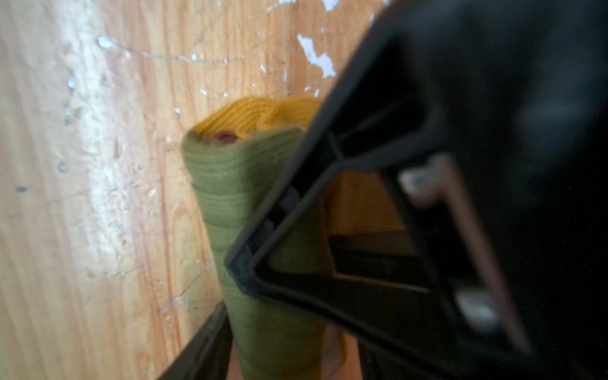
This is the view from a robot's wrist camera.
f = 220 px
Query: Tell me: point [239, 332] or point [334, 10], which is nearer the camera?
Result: Point [239, 332]
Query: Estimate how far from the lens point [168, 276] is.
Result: 0.091 m
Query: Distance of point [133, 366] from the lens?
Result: 0.092 m
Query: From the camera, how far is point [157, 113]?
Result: 0.079 m
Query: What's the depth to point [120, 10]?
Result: 0.069 m
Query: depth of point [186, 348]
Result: 0.067 m
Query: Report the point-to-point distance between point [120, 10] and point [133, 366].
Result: 0.129 m
